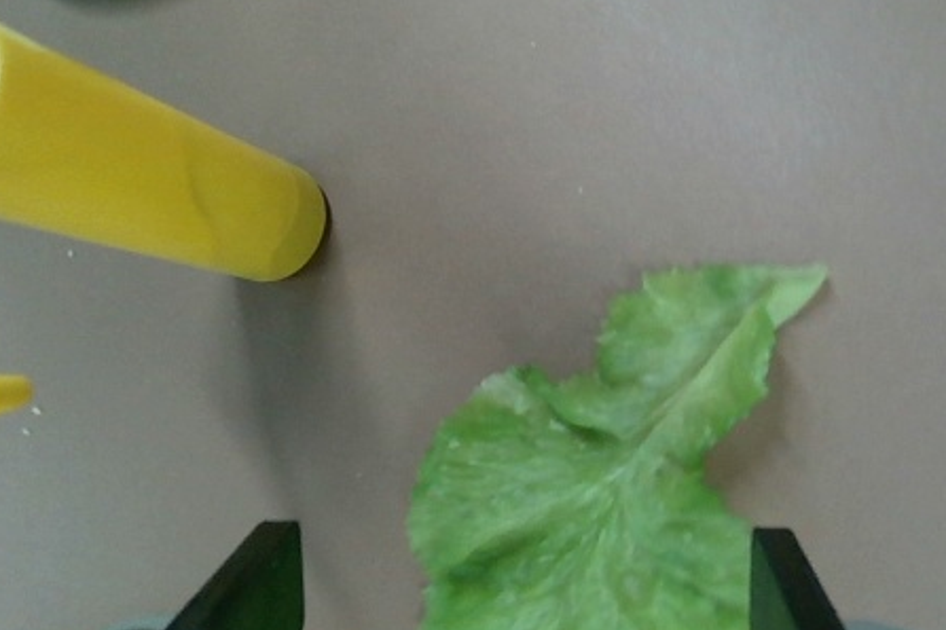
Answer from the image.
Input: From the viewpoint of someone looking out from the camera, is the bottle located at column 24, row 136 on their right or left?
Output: left
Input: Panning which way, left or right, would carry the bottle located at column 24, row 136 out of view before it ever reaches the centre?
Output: right
